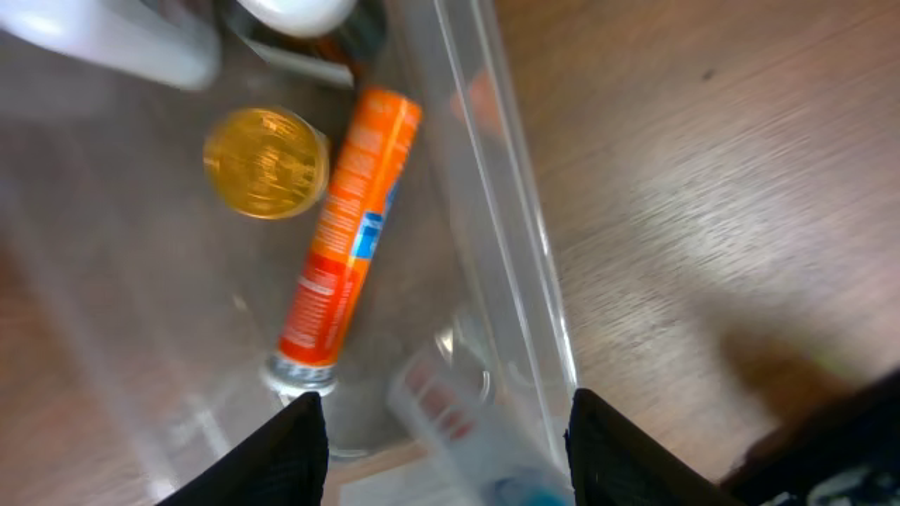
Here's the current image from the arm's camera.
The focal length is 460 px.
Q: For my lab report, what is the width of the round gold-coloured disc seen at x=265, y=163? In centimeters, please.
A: Close to 4.2 cm.
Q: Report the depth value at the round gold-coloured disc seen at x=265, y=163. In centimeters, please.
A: It's roughly 16.0 cm from the lens.
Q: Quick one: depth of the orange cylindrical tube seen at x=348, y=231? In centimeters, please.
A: Approximately 19.5 cm.
